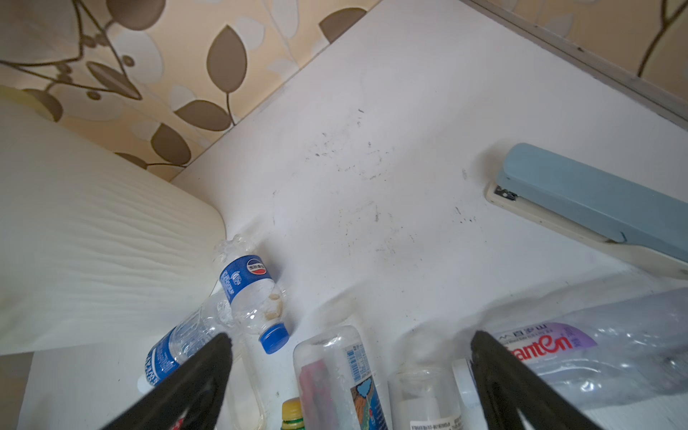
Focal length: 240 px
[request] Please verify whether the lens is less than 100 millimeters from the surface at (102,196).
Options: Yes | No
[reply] No
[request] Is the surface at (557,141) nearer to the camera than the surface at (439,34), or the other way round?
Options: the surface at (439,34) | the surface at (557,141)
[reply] the surface at (557,141)
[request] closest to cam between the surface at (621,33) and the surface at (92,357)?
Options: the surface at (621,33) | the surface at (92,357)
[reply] the surface at (621,33)
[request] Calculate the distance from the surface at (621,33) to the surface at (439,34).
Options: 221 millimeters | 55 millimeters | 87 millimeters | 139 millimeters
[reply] 221 millimeters
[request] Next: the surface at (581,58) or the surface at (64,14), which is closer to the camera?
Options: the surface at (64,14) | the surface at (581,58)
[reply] the surface at (581,58)
